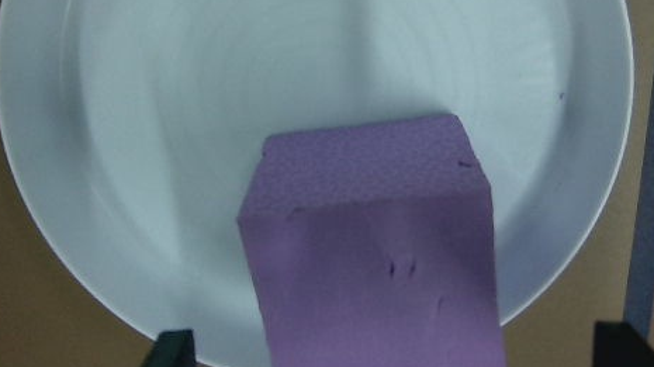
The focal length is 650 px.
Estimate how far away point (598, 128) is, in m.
0.221
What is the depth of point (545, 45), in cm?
22.2
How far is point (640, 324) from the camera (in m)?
0.258
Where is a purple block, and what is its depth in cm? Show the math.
Pixel: (364, 222)
Edge pixels: (253, 281), (492, 257)
Size in the image = √((492 - 253)² + (281 - 257)²) = 240 px
Physical size ≈ 6.3 cm
Distance = focal length × physical size / size in the image = 650 × 6.3 / 240 = 17.1 cm
